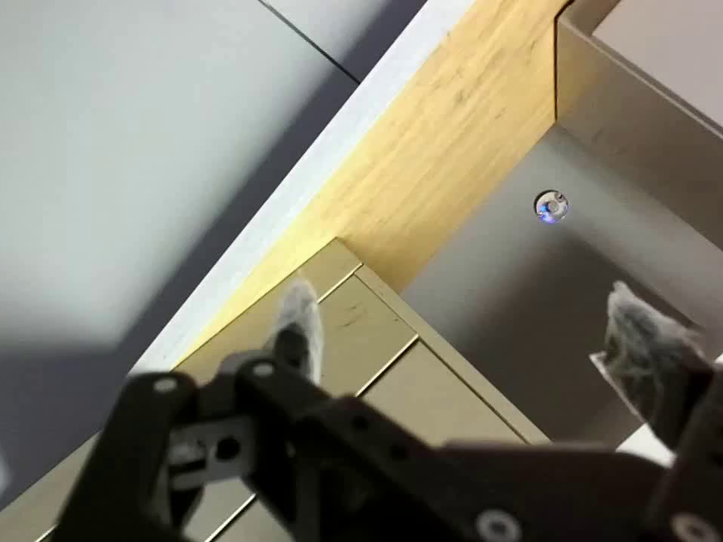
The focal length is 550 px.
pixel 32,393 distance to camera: 59.6cm.
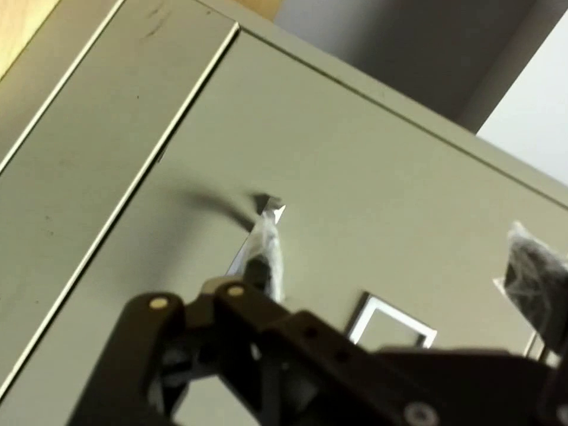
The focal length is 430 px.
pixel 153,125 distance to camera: 34.2cm.
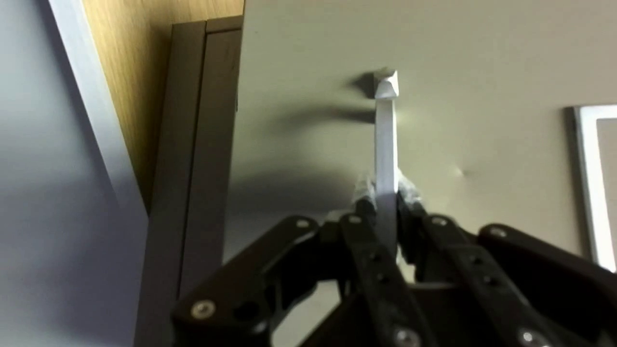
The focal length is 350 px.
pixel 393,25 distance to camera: 20.7cm.
